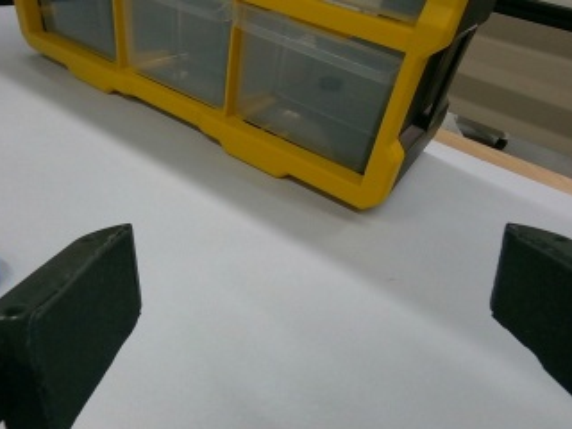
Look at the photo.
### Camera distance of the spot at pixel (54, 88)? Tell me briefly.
Estimated at 34.2 cm.

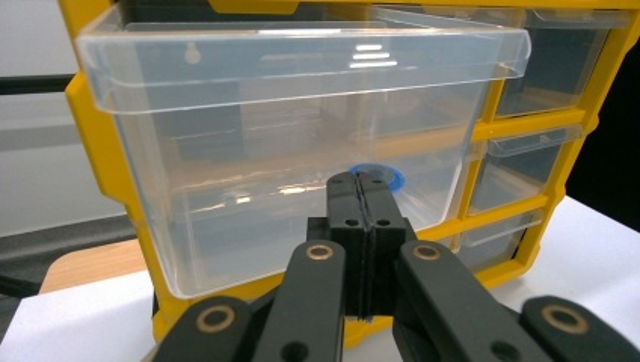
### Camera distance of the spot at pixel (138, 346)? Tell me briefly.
Estimated at 31.4 cm.

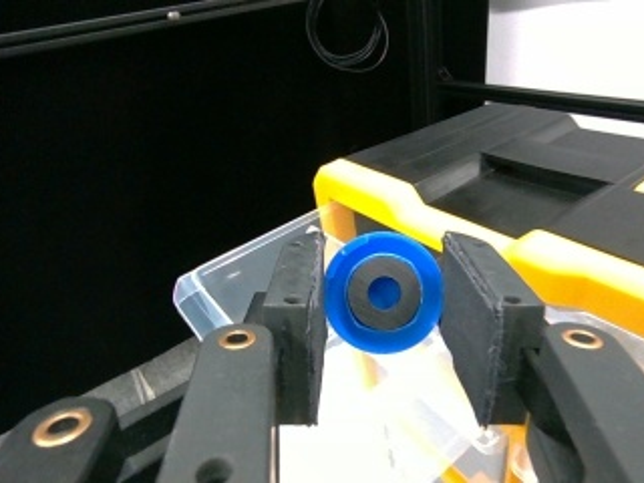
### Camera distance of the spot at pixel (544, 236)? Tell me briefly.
Estimated at 14.9 cm.

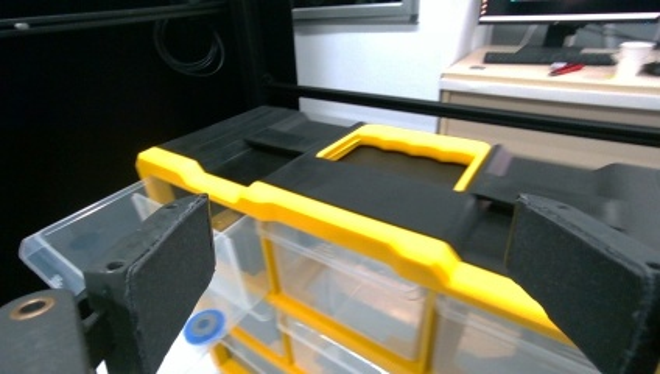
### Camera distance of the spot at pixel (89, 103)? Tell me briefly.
Estimated at 110.2 cm.

